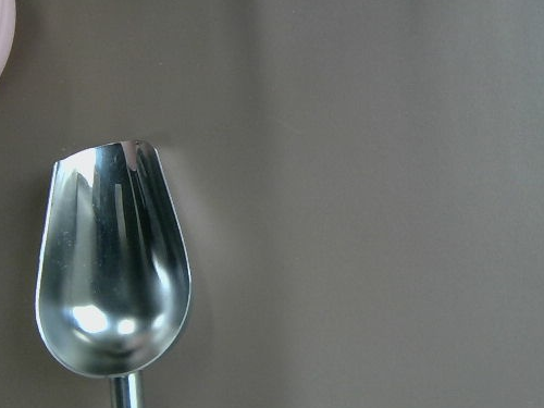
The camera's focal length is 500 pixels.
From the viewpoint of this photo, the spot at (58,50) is thirty-six centimetres away.
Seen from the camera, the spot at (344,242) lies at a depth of thirty-three centimetres.
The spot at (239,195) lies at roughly thirty-four centimetres from the camera.
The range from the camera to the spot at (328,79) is thirty-three centimetres.
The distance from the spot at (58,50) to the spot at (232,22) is twelve centimetres.
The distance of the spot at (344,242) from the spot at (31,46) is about twenty-six centimetres.
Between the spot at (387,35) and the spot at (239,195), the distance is fifteen centimetres.
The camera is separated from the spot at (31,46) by thirty-six centimetres.
